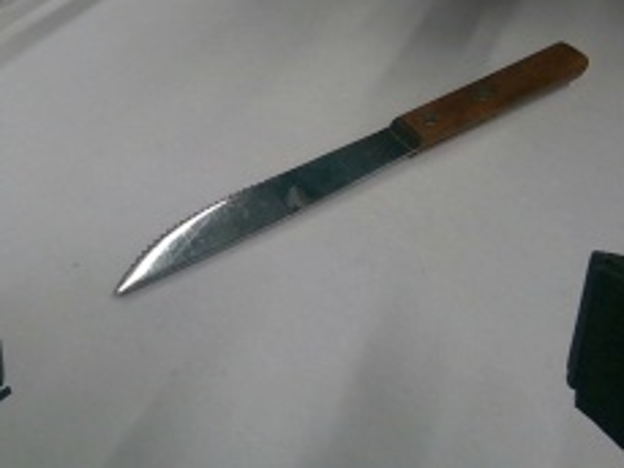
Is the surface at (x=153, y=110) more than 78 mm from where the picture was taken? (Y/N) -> Y
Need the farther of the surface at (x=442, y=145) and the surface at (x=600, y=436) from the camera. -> surface at (x=442, y=145)
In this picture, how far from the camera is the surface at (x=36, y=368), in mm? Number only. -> 129
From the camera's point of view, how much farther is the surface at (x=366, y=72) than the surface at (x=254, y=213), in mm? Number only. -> 60
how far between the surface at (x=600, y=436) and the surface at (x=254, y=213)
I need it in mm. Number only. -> 105
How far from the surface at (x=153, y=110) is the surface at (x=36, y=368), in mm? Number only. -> 98
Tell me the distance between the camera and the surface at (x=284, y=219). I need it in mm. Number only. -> 176
